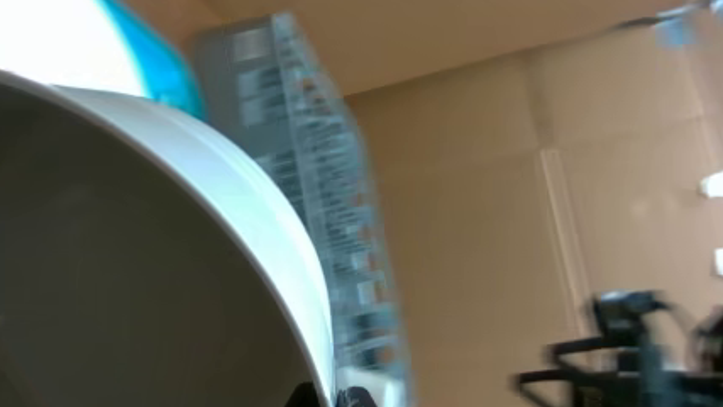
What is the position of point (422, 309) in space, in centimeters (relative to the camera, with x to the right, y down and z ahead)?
(11.9, 21.0, 109.4)

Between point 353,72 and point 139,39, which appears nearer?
point 139,39

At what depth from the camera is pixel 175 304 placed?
5.11 inches

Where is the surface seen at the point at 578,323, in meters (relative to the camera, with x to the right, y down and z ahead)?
(0.404, 0.224, 1.043)

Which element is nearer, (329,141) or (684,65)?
(329,141)

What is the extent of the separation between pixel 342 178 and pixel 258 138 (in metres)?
0.400

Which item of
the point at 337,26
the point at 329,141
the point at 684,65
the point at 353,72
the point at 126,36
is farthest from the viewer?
the point at 684,65

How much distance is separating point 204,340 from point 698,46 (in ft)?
3.953

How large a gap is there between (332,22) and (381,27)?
0.087 meters

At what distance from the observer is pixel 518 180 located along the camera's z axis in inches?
43.20

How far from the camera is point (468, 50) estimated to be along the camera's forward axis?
0.993 metres

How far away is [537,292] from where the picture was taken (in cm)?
106.3

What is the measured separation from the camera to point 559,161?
1.089 meters

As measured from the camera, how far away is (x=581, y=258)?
1059 mm

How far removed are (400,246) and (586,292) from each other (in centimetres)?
36.0

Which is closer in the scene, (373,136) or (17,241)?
(17,241)

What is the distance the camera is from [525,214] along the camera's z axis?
108.7cm

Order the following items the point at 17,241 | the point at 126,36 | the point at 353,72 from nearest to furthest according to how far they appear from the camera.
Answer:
the point at 17,241 → the point at 126,36 → the point at 353,72

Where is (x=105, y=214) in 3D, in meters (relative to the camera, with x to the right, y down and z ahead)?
(-0.060, 0.003, 0.125)

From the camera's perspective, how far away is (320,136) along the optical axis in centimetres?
86.4

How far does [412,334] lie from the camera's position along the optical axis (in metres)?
1.090

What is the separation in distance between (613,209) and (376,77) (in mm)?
512

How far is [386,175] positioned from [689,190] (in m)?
0.565
